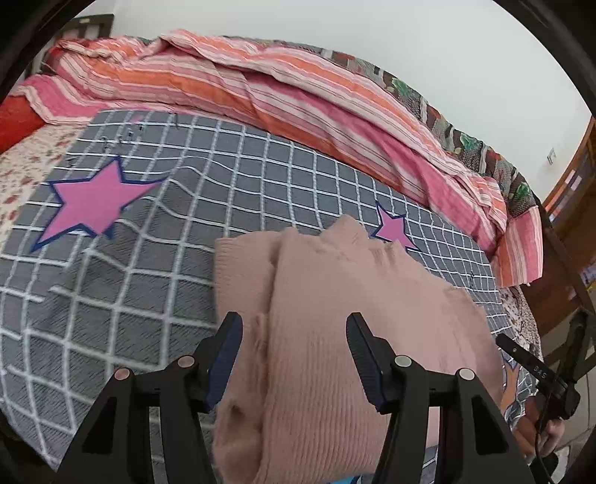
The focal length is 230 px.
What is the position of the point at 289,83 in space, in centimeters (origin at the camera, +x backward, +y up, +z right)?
(-33.8, 32.9, -0.8)

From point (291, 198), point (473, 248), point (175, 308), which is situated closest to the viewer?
point (175, 308)

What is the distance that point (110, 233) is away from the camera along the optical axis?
15.1 cm

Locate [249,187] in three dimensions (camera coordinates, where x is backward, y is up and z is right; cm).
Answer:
(-30.4, 10.0, -6.3)

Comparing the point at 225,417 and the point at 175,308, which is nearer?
the point at 225,417

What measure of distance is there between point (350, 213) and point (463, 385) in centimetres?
32.9

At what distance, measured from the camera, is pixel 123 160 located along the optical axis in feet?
0.774

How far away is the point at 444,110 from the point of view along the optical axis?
1.614 feet

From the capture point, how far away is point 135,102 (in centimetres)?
32.6

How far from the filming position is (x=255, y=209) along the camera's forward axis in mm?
280

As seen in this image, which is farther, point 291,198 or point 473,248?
point 473,248

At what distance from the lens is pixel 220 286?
0.177m

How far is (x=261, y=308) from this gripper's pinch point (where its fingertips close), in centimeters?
4.4

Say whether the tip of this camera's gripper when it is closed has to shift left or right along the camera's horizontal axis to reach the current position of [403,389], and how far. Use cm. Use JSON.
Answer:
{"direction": "right", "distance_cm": 3.7}

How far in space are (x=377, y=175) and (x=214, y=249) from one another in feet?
1.305

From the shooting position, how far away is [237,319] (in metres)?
0.107

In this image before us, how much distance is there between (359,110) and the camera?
0.369 metres

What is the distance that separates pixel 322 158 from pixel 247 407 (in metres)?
0.377

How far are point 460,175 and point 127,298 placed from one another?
690mm

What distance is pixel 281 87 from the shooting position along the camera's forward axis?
350 mm

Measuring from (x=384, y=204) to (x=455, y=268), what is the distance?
22.1 centimetres

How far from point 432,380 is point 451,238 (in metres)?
0.530

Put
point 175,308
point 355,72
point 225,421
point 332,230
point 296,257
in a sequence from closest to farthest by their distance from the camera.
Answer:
point 225,421 → point 175,308 → point 296,257 → point 332,230 → point 355,72

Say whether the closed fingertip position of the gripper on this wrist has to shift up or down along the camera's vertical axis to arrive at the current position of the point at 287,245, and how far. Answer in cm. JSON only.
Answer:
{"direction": "up", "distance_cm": 4.7}

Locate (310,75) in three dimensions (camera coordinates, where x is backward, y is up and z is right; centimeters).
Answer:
(-33.8, 35.3, 3.0)

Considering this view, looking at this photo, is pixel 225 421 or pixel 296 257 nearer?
pixel 225 421

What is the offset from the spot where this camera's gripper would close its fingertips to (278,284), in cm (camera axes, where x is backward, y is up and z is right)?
(-5.0, 1.5, -1.2)
